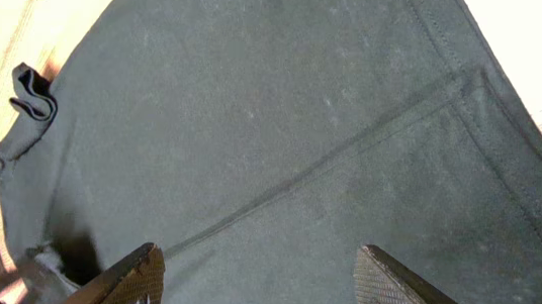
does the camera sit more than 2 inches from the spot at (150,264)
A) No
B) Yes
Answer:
B
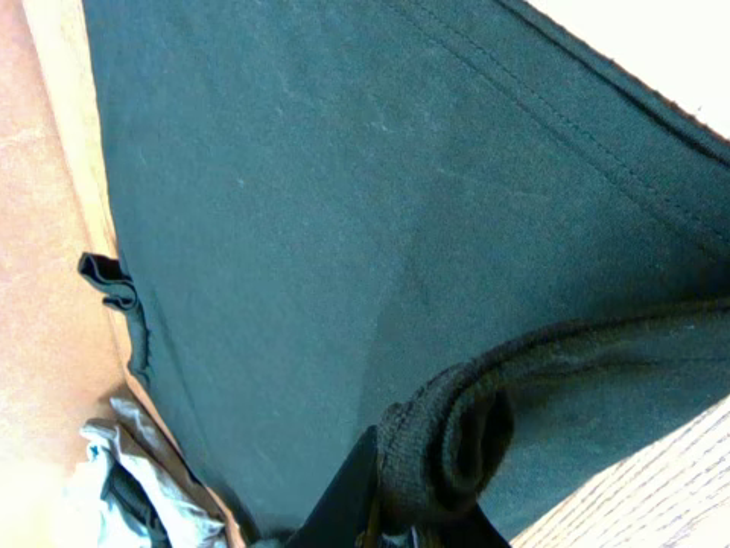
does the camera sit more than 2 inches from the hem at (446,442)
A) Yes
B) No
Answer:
A
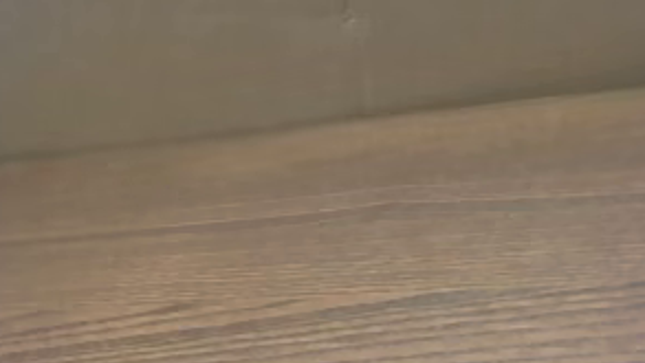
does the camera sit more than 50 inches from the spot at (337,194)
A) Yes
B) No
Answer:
B
